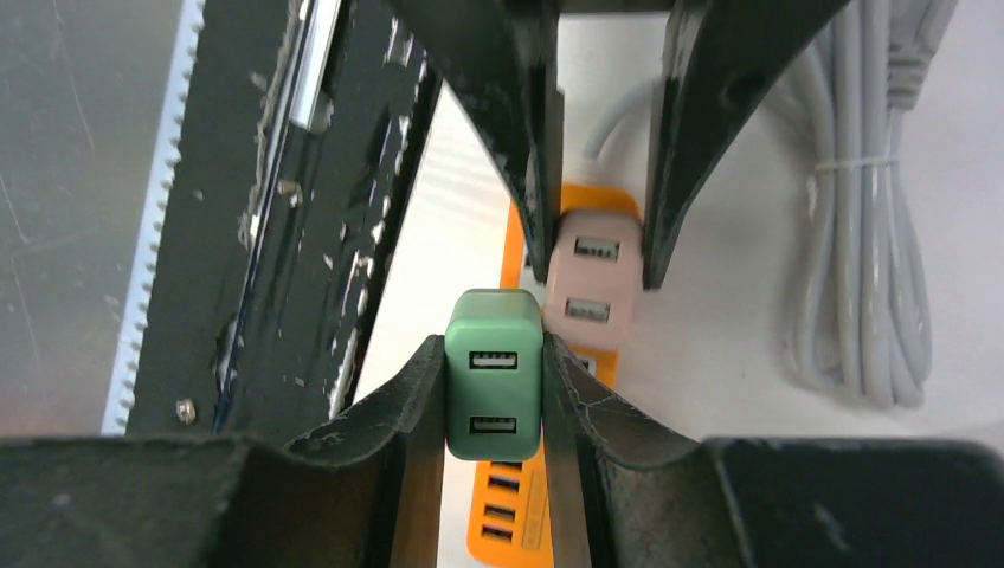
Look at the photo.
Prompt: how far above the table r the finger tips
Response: about 7.9cm

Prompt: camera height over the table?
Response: about 22.3cm

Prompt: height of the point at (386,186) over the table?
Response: about 0.0cm

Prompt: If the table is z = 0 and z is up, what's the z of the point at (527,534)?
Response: about 3.0cm

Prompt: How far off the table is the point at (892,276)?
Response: about 3.6cm

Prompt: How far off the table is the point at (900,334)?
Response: about 3.5cm

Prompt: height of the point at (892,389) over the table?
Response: about 3.6cm

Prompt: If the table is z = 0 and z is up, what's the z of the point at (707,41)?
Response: about 13.0cm

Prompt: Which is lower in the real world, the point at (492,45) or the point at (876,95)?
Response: the point at (876,95)

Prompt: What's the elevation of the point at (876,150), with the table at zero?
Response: about 3.5cm

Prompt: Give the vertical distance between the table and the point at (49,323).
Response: about 0.0cm

